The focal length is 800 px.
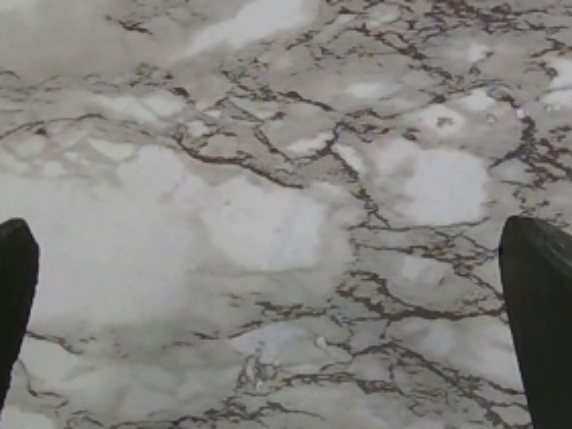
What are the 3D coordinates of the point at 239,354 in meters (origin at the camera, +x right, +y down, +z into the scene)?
(-0.011, 0.032, 0.188)

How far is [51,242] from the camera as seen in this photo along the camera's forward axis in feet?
0.682

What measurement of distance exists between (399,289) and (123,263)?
0.069 m

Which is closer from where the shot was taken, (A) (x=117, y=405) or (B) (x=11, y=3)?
(A) (x=117, y=405)

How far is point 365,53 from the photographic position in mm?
213

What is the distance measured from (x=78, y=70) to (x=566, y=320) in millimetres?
161

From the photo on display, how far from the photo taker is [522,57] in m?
0.204

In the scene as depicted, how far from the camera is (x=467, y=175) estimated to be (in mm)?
194

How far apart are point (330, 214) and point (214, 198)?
0.030 metres

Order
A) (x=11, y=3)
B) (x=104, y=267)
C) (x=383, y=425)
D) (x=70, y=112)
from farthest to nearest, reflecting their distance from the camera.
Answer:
1. (x=11, y=3)
2. (x=70, y=112)
3. (x=104, y=267)
4. (x=383, y=425)

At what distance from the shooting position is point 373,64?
21.1 centimetres

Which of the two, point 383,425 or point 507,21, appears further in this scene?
point 507,21

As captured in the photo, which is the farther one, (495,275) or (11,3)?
(11,3)

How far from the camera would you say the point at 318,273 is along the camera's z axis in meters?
0.192

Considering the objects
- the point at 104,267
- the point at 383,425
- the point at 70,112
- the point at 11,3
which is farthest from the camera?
the point at 11,3

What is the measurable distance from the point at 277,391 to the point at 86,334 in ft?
0.162

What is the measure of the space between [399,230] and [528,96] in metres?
0.048

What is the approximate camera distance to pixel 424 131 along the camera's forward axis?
201 mm

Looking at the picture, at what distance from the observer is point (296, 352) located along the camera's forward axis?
0.608ft

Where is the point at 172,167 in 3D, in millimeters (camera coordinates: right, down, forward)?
(-30, -13, 210)

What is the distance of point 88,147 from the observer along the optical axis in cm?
21.7

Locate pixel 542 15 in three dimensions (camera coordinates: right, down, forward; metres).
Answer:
(0.069, -0.053, 0.207)

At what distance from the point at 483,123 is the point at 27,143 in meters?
0.123
